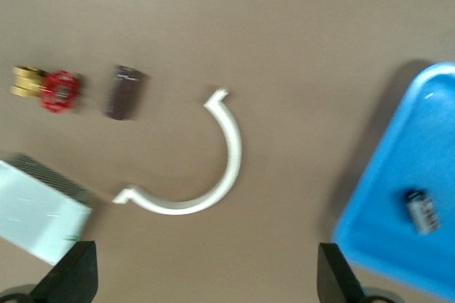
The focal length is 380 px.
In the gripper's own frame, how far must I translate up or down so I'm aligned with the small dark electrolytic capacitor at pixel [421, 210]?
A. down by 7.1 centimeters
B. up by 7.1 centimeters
A
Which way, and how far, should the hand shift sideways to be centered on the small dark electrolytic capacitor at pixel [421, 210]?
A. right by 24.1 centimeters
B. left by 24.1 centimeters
A
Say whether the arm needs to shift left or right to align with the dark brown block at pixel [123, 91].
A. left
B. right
A
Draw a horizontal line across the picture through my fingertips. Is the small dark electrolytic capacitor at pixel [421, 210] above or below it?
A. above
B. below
A
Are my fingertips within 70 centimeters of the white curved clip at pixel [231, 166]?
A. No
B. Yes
B
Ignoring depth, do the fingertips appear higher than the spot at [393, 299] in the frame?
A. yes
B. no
A
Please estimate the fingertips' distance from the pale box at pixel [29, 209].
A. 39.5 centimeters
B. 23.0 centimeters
A
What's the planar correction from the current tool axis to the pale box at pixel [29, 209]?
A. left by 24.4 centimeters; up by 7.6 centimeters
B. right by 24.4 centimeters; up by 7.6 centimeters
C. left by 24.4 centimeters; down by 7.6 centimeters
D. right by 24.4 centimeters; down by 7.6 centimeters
C
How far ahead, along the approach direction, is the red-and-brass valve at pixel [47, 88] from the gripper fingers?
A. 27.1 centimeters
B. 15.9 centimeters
A
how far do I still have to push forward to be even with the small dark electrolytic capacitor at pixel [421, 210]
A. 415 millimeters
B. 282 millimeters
B
